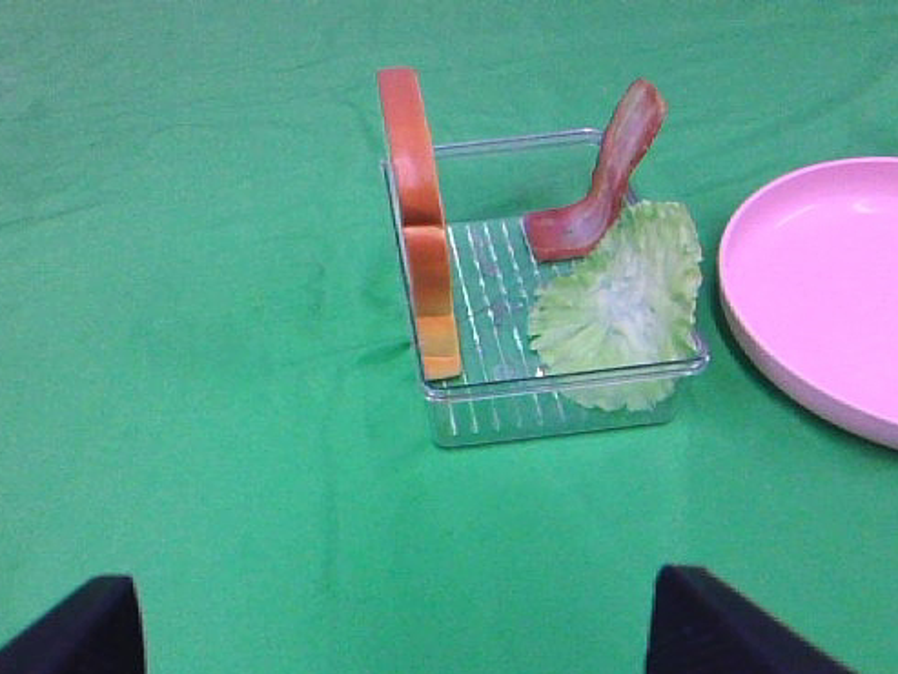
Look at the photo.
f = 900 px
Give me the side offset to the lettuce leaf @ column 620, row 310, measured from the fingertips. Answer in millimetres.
right 125 mm
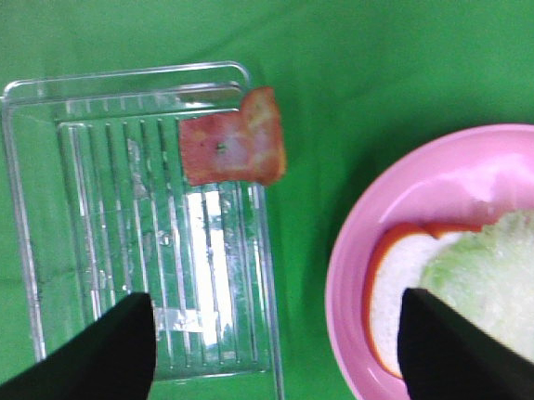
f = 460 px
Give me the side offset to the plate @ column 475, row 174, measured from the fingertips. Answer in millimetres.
right 127 mm
